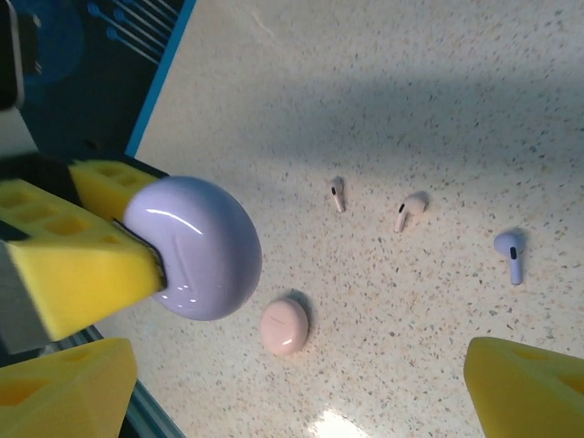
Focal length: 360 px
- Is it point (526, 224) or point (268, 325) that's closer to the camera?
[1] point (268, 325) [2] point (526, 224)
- 2
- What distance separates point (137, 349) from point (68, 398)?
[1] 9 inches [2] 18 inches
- 2
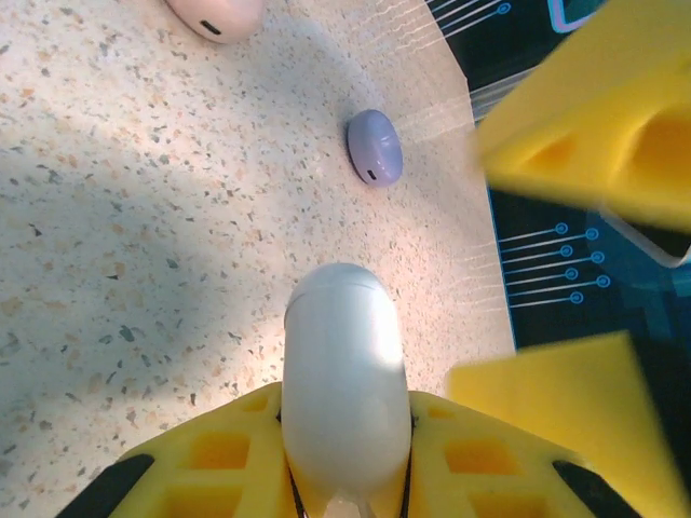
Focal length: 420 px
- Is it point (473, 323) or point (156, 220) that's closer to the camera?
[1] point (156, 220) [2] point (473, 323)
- 1
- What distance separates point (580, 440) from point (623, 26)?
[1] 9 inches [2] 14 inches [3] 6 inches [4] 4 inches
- 4
